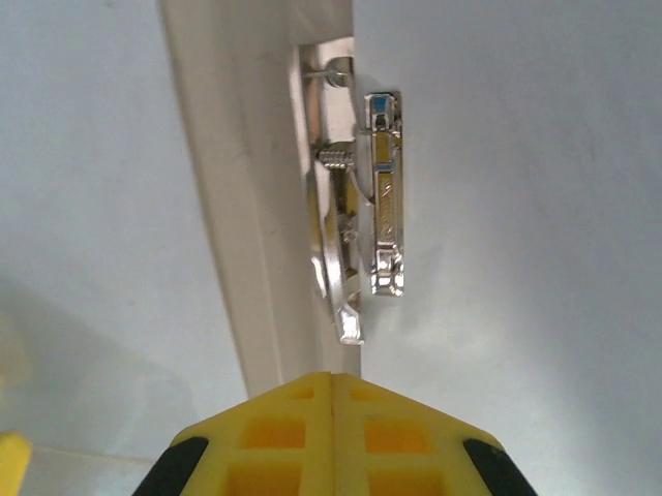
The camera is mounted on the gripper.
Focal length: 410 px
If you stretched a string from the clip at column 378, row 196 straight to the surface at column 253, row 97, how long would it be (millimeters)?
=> 52 millimeters
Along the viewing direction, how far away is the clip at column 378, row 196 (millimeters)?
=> 139 millimeters
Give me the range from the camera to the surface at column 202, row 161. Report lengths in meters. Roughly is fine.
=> 0.14 meters
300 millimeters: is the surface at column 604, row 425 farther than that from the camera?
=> no
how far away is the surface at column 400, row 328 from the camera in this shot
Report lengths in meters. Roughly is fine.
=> 0.16 meters
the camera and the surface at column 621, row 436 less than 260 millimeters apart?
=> yes
